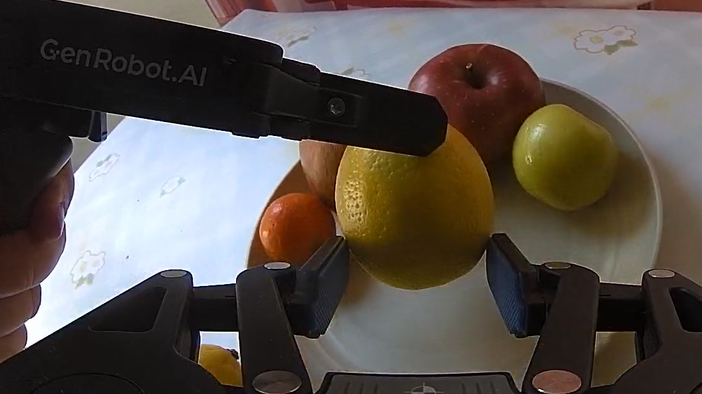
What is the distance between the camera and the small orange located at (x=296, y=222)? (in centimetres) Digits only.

21.3

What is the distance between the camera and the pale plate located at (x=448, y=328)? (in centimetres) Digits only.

18.6

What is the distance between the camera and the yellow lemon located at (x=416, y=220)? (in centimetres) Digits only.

12.8

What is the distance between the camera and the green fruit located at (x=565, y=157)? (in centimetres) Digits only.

19.0

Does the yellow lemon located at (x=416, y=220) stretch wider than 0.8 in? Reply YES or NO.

YES.

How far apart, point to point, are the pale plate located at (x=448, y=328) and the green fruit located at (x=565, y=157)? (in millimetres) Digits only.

86

